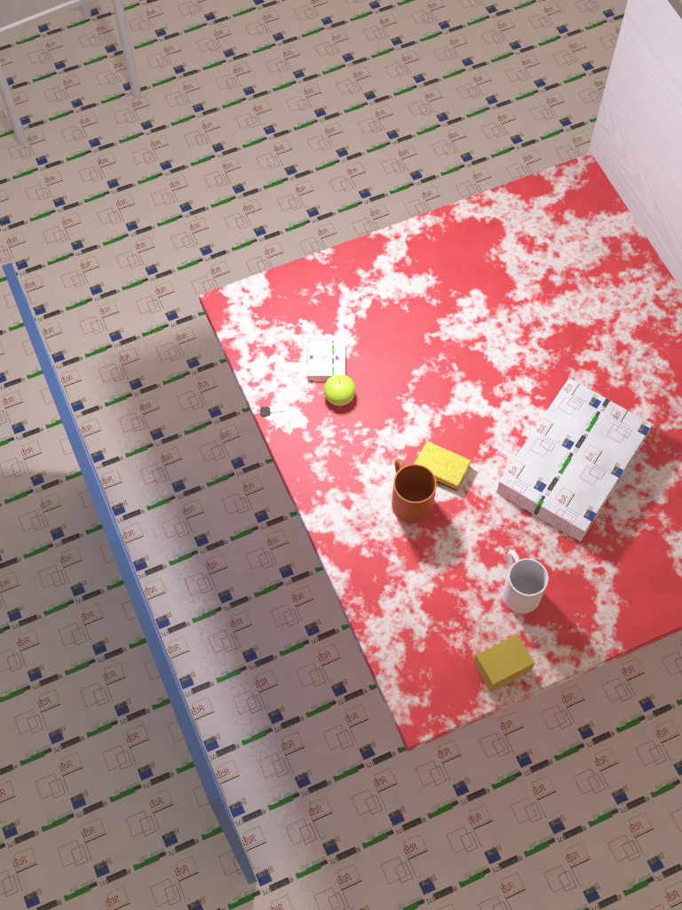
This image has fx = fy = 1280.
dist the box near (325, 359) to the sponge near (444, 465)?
approx. 0.35 metres
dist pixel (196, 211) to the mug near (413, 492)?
approx. 1.49 metres
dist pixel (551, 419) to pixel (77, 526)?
approx. 1.33 metres
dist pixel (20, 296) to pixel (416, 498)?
approx. 0.89 metres
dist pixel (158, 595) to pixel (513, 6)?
approx. 2.24 metres
